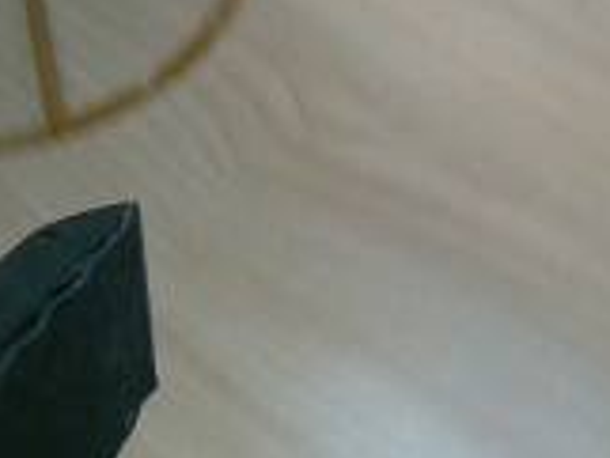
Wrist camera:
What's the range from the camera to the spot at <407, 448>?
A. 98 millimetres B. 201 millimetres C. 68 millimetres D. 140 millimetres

B

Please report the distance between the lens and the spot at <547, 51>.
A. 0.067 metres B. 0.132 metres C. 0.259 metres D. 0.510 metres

C

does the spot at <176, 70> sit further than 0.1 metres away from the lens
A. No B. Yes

B

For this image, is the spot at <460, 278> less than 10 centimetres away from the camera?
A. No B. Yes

A

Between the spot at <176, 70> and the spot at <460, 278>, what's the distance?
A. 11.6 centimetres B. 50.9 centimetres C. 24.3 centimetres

A

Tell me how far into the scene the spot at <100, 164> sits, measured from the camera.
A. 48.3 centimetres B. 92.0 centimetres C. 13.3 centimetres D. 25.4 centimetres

D

